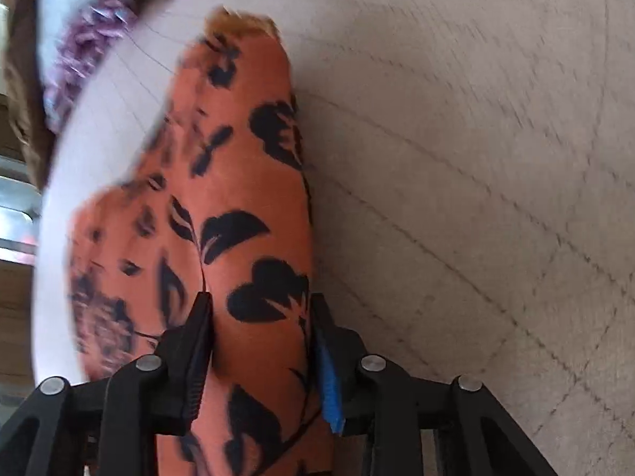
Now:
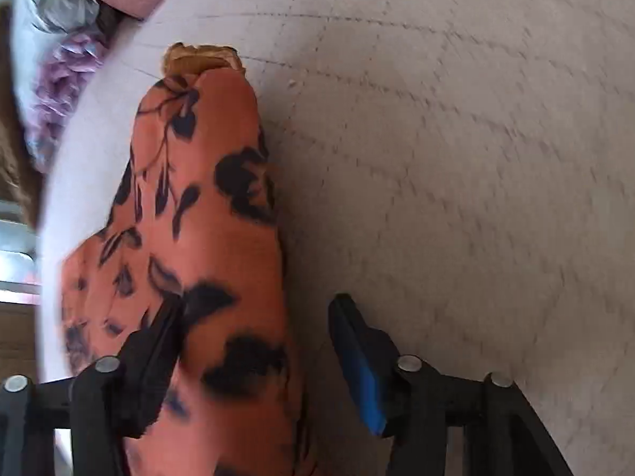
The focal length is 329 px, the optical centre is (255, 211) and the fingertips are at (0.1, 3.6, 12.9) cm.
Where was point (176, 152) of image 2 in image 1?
[211, 99]
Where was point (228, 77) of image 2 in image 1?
[266, 43]
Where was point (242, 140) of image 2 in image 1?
[276, 95]
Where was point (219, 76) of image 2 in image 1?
[257, 40]
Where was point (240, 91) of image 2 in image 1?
[276, 56]
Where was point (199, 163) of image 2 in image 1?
[233, 109]
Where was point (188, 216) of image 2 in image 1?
[218, 154]
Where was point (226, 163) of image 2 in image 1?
[260, 112]
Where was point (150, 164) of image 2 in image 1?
[184, 110]
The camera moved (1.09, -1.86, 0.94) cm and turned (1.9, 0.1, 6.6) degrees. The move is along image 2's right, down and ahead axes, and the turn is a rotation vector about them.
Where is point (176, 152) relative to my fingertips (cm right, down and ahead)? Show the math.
In image 1: (211, 99)
Lens distortion: too large to triangulate
Depth by eye ≈ 13.4 cm
Right of the camera = (x - centre x) · depth / focal length = (176 - 255) · 13.4 / 329 = -3.2 cm
Down from the camera = (y - centre y) · depth / focal length = (152 - 211) · 13.4 / 329 = -2.4 cm
Offset = (right, down, depth) - fingertips = (-3.2, -2.4, 13.4) - (0.1, 3.6, 12.9) = (-3.3, -6.0, 0.5) cm
Between the fingers? no
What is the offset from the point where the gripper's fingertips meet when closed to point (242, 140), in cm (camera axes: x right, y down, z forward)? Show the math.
In image 1: (276, 95)
Lens distortion: too large to triangulate
Depth by eye ≈ 12.6 cm
Right of the camera = (x - centre x) · depth / focal length = (242 - 255) · 12.6 / 329 = -0.5 cm
Down from the camera = (y - centre y) · depth / focal length = (140 - 211) · 12.6 / 329 = -2.7 cm
Offset = (right, down, depth) - fingertips = (-0.5, -2.7, 12.6) - (0.1, 3.6, 12.9) = (-0.6, -6.3, -0.3) cm
Between the fingers? no
